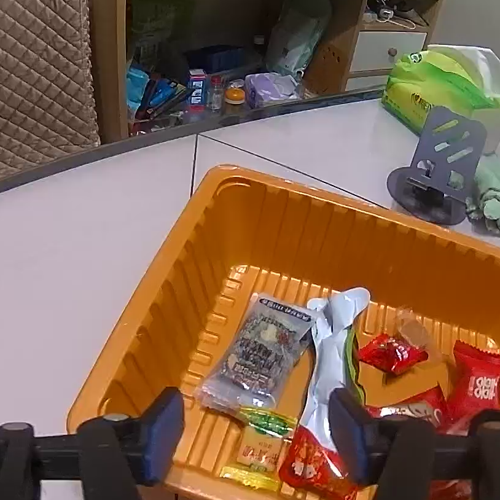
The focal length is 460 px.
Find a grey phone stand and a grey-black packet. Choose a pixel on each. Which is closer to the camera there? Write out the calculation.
Grey phone stand: at (441, 167), depth ~ 38.6 cm
Grey-black packet: at (253, 354), depth ~ 27.0 cm
Comparison: 27.0 < 38.6
Answer: grey-black packet
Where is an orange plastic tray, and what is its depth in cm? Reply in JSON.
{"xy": [300, 216], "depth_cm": 31.5}
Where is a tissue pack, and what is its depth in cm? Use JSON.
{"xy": [447, 81], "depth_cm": 46.4}
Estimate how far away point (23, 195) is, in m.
0.369
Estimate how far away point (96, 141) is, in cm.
97.8
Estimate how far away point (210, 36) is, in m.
1.171
